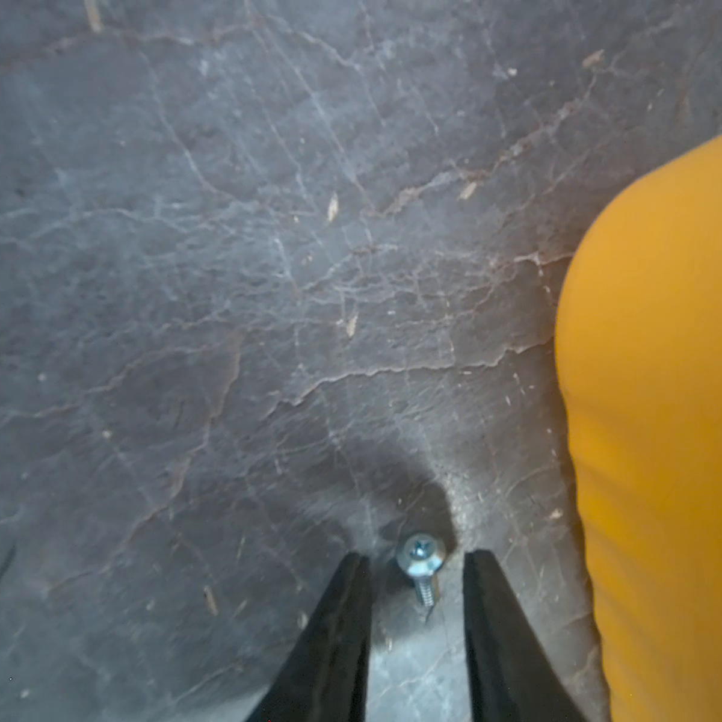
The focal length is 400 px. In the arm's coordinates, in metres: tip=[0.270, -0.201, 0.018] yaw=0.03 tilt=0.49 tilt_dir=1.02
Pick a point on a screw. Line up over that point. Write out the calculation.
Screw: pixel (423, 550)
Where the gripper would land: (405, 575)
Offset right in the picture ≈ 0.004 m
Offset up in the picture ≈ 0.005 m
Picture right, in the arm's axes = (cos(yaw), sin(yaw)) = (cos(0.03), sin(0.03)) = (1.000, 0.030)
Picture up, in the arm's axes = (-sin(yaw), cos(yaw)) = (-0.030, 1.000)
Move = offset right × picture right + offset up × picture up = 0.004 × (1.000, 0.030) + 0.005 × (-0.030, 1.000) = (0.004, 0.005) m
Target = tip + move = (0.270, -0.201) + (0.004, 0.005) = (0.274, -0.196) m
Length of the move = √(0.004² + 0.005²) = 0.006 m
Already lined up (within 0.02 m)? 0.006 < 0.02, so yes
